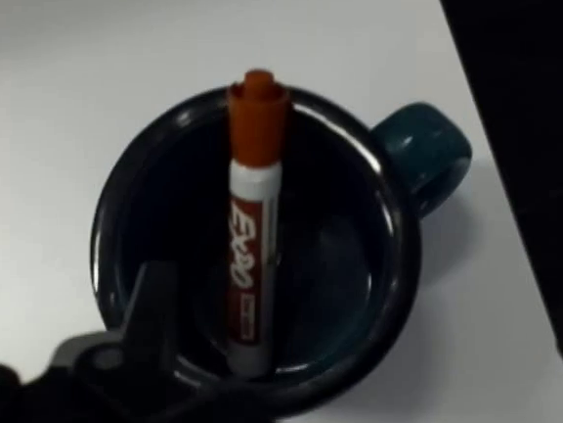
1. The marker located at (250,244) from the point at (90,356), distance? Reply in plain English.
Taking depth into account, the marker located at (250,244) and the point at (90,356) are 13.1 cm apart.
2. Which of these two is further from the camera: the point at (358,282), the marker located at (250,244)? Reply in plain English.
Out of the point at (358,282) and the marker located at (250,244), the one further from the camera is the point at (358,282).
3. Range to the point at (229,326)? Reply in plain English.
Relative to the camera, the point at (229,326) sits at a depth of 26.8 cm.
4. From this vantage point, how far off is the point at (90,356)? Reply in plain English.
The depth of the point at (90,356) is 11.3 cm.
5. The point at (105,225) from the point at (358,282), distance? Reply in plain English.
A string stretched from the point at (105,225) to the point at (358,282) would measure 11.1 cm.
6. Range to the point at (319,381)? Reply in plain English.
From the look of it, the point at (319,381) is 21.2 cm from the camera.
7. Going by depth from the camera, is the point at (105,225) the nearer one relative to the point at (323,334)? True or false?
true
